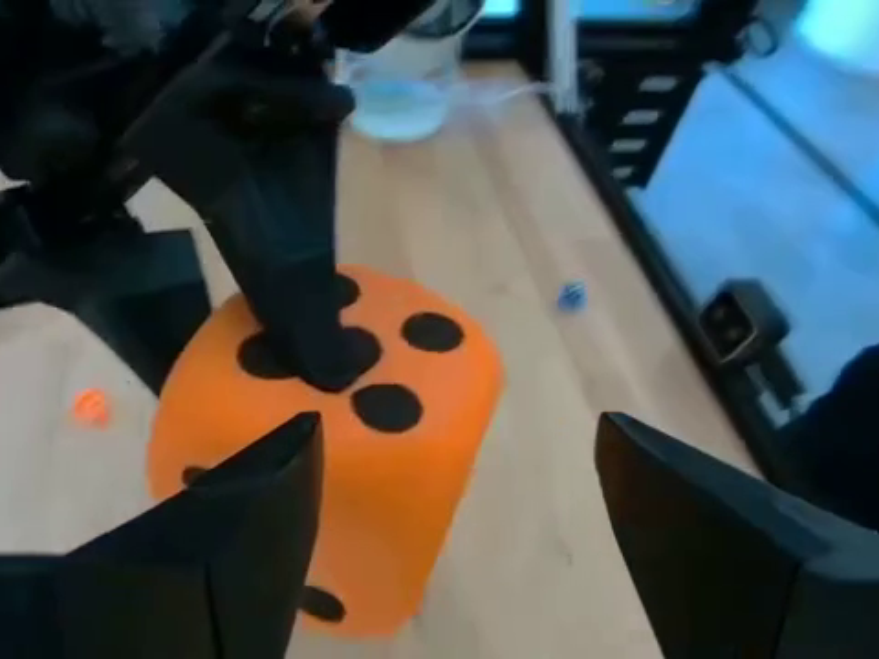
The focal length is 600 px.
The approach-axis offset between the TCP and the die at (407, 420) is 0.029 m.
